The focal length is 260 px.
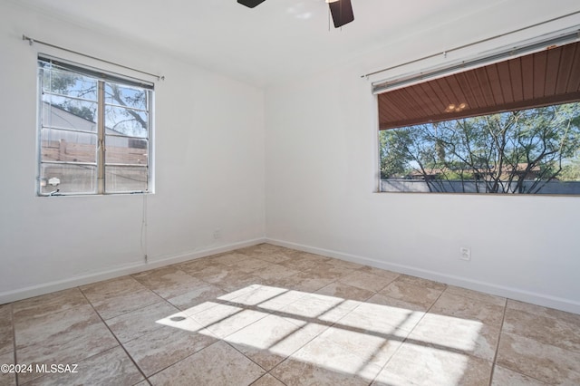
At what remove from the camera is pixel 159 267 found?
3.11m

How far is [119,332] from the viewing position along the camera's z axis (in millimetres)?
1748

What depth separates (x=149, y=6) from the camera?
91.1 inches

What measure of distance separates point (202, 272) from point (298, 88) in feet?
9.51

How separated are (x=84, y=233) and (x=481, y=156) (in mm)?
4047

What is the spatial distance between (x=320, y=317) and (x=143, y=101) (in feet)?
10.1

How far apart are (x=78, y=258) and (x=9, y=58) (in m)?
1.89

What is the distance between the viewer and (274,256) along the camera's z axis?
11.7ft

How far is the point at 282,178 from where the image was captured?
414cm

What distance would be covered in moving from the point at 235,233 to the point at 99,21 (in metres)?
2.92

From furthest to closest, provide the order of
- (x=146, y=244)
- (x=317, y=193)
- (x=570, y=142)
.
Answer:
(x=317, y=193) > (x=146, y=244) > (x=570, y=142)

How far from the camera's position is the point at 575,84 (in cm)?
208

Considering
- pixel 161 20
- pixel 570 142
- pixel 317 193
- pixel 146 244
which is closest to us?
pixel 570 142

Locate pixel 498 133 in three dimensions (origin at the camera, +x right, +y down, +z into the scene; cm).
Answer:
(198, -56, 243)

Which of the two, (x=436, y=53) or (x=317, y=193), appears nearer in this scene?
(x=436, y=53)

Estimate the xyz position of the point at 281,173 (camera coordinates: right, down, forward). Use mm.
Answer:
(-139, -315, 4148)

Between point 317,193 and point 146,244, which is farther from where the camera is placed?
point 317,193

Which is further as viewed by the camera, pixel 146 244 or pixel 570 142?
pixel 146 244

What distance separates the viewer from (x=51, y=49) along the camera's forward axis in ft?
7.91

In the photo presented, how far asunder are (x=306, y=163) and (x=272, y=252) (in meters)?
1.41

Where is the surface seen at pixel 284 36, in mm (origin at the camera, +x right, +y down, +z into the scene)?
(-64, -1698, 2785)

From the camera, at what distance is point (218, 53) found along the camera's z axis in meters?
3.17

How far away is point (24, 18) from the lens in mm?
2291
